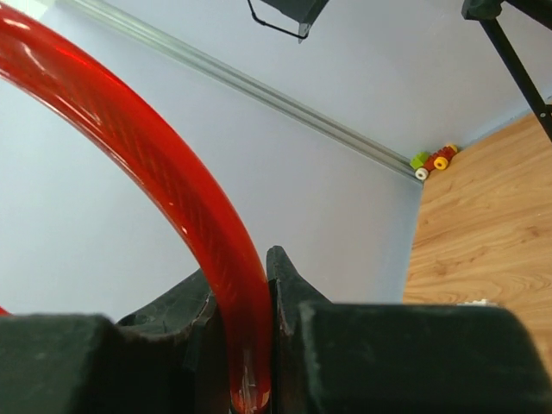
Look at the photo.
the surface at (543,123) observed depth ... 428 millimetres.
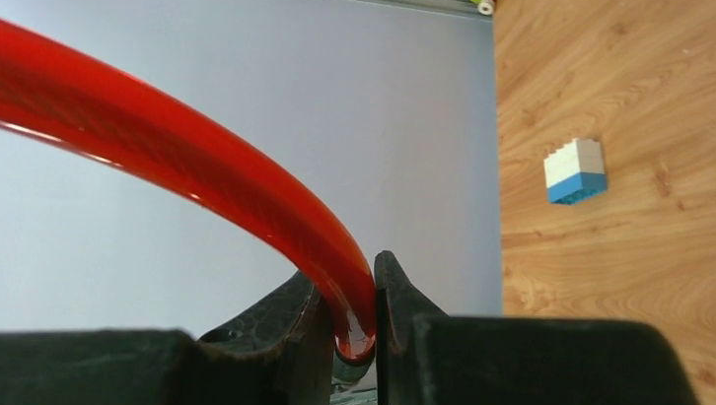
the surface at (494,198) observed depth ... 766 millimetres.
